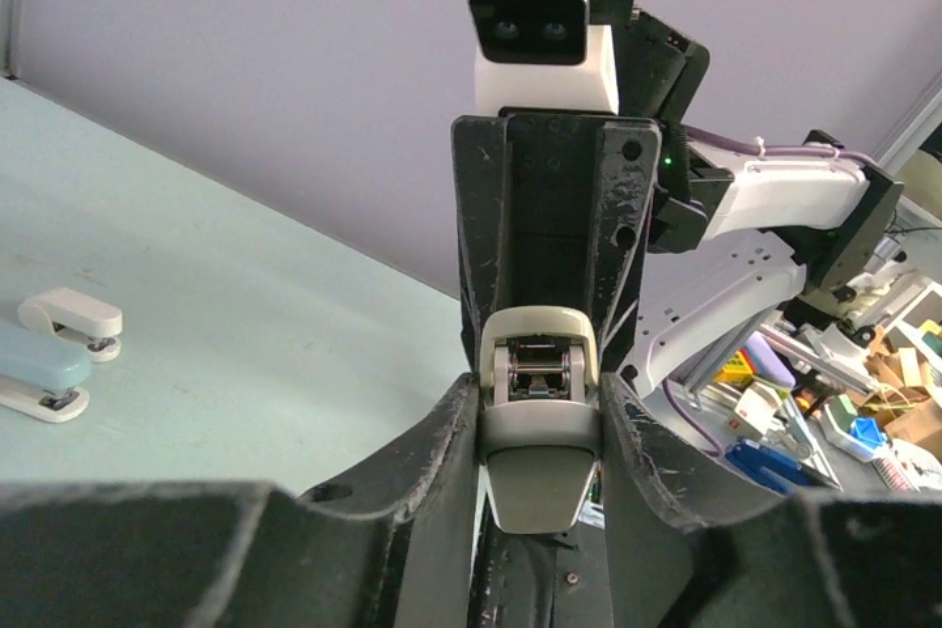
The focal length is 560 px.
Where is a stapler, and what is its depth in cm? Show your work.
Position in the image: (41, 366)
Edges: (24, 412), (49, 333)
Apparent size = √((49 − 24)² + (412 − 333)²) = 83 px
Real size ≈ 5.5 cm
Depth = focal length × real size ÷ apparent size = 560 × 5.5 ÷ 83 = 37.1 cm
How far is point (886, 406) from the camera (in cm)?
343.6
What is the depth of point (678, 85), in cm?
30.1
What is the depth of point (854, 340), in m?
1.353
